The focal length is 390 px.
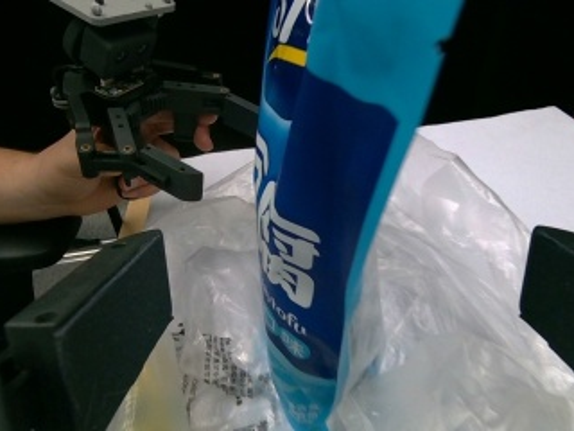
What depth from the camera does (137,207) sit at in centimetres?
42.5

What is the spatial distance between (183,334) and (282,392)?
0.303 feet

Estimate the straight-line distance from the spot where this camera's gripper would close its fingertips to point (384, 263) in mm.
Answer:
200

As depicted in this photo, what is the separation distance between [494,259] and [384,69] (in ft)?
0.659

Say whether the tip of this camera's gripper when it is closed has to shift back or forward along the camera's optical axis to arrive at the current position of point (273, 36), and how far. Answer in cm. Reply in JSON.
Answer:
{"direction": "forward", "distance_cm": 2.3}

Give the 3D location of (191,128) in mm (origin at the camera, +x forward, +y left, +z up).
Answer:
(315, 76, 69)

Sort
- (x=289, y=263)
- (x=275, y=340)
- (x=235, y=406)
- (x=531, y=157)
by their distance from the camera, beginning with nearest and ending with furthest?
(x=289, y=263) < (x=275, y=340) < (x=235, y=406) < (x=531, y=157)

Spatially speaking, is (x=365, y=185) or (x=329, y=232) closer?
(x=365, y=185)

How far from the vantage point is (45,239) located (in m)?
0.353

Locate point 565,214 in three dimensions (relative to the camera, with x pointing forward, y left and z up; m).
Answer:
(0.333, -0.251, 0.001)

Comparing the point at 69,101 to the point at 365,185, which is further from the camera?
the point at 69,101

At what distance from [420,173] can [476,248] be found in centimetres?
6.0

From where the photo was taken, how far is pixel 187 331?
260 millimetres

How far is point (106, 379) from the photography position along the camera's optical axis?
0.069 meters

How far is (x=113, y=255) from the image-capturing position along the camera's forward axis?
0.265 ft

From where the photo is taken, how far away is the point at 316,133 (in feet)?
0.289

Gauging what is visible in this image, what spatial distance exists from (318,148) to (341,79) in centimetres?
1.9

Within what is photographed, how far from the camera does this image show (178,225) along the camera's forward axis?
29.0cm

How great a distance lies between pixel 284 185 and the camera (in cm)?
10.6

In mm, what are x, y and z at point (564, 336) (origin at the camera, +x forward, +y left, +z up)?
(76, -57, -25)

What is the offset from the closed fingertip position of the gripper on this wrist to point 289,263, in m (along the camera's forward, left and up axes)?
(0.010, 0.015, -0.008)

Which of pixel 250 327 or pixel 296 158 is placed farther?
pixel 250 327

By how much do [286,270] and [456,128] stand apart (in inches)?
16.35

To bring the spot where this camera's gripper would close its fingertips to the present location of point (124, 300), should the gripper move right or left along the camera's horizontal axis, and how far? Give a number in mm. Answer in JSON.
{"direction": "left", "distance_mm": 46}

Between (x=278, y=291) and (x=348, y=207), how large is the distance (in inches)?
2.19

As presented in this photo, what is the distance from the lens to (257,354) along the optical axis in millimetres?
249

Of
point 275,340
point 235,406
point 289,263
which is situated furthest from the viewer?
point 235,406
